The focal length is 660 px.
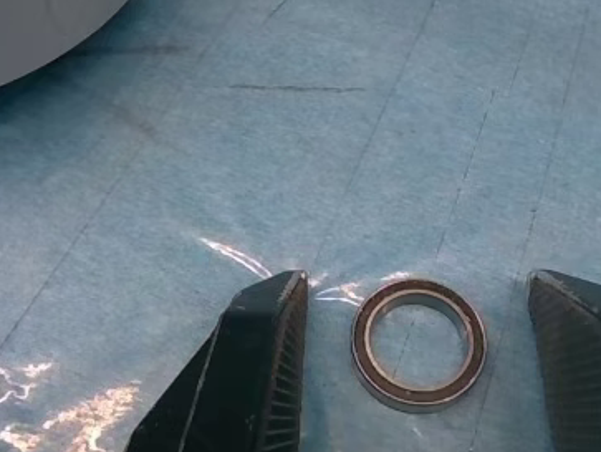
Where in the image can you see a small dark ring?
[419, 345]

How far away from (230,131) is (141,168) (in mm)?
18

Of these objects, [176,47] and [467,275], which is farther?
[176,47]

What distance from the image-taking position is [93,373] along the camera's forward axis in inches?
4.04

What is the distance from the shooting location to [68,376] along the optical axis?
0.336 ft

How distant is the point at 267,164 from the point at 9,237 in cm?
4.6

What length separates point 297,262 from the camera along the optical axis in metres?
0.11

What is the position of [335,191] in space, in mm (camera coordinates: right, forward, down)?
(7, 118, -6)

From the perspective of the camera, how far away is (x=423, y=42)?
0.447 ft

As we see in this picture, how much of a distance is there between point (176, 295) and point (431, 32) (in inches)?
3.05

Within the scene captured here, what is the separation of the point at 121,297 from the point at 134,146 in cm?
3.0

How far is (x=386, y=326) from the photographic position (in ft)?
0.35

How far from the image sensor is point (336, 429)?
0.321 feet

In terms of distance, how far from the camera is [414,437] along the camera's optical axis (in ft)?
0.32

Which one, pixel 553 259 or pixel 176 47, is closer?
pixel 553 259

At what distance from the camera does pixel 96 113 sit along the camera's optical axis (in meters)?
0.13

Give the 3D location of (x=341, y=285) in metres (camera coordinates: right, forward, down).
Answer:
(0.007, 0.109, 0.010)

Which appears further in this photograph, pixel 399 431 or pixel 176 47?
pixel 176 47
